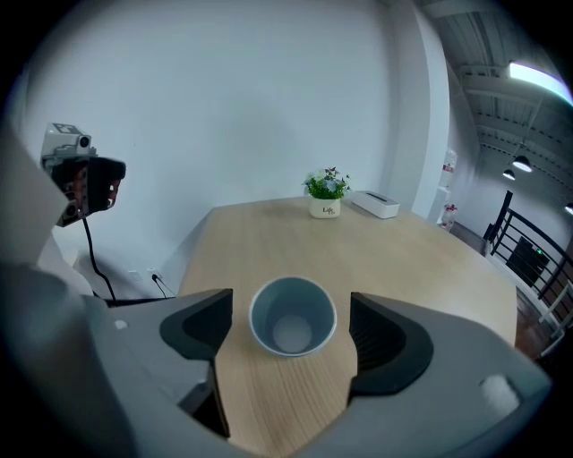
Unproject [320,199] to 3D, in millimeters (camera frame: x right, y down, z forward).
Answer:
(119, -104, 479)

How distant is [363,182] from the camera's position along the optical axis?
0.850 metres

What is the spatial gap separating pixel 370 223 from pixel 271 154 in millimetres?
545

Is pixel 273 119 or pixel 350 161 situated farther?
pixel 350 161

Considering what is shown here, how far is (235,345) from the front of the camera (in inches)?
6.22

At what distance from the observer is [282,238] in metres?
0.406

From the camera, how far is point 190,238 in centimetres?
67.8

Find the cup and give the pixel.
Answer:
[292, 316]

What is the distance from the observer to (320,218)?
515 millimetres

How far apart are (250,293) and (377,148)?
1.092 metres

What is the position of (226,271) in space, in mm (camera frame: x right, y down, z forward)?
(-141, 103, 292)

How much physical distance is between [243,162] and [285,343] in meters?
0.679

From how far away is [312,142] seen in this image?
25.06 inches

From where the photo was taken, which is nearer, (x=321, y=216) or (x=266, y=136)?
(x=321, y=216)

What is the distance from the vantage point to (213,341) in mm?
56

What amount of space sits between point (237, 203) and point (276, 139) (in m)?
0.374

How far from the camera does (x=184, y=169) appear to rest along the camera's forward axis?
1.705 feet

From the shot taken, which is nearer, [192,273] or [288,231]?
[192,273]
